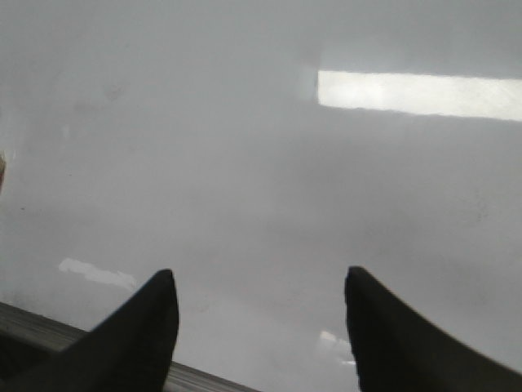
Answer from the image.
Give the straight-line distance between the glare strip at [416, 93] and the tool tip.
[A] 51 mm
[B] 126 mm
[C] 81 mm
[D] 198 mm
D
